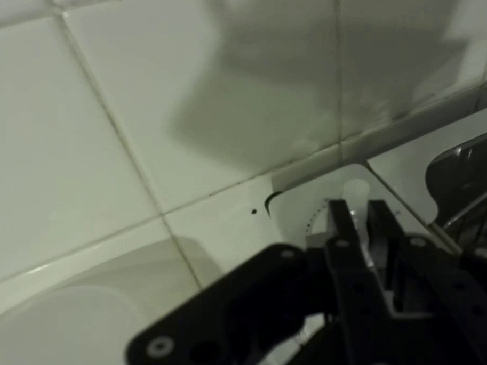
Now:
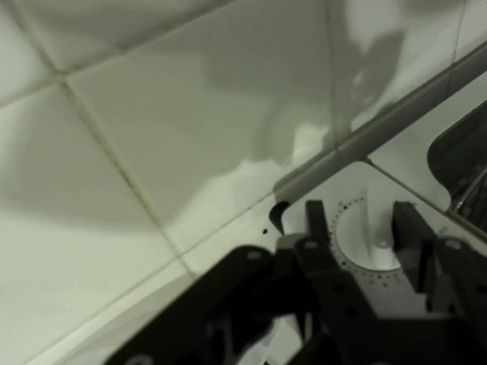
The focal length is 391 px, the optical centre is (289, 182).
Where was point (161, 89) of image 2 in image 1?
[155, 42]
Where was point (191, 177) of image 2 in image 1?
[180, 137]
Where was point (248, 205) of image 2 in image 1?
[238, 180]
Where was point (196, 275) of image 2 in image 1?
[177, 240]
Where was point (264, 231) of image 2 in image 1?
[253, 211]
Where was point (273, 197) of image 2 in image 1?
[266, 179]
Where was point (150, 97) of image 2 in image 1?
[143, 48]
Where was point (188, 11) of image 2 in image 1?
out of view
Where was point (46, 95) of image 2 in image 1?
[43, 24]
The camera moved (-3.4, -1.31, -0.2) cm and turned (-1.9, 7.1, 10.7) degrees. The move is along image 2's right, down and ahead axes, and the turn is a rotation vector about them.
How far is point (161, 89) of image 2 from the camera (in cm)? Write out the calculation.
Match in image 1: (155, 42)
Lens distortion: small
Without the rotation = (155, 42) rotated by (1.9, -7.1, -10.7) degrees = (69, 53)
Parallax in x = 69 - 161 = -92 px
Pixels from centre = 69 - 289 = -220 px
Depth = (focal length × move right - pixels from centre × move ahead) / parallax = (391 × (-3.4) - (-220) × (-0.2)) / (-92) = (-1329.4 - 44) / (-92) = -1373.4 / (-92) = 14.9 cm
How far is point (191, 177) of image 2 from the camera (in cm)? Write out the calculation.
Match in image 1: (180, 137)
Lens distortion: small
Without the rotation = (180, 137) rotated by (1.9, -7.1, -10.7) degrees = (117, 148)
Parallax in x = 117 - 191 = -74 px
Pixels from centre = 117 - 289 = -172 px
Depth = (focal length × move right - pixels from centre × move ahead) / parallax = (391 × (-3.4) - (-172) × (-0.2)) / (-74) = (-1329.4 - 34.4) / (-74) = -1363.8 / (-74) = 18.4 cm
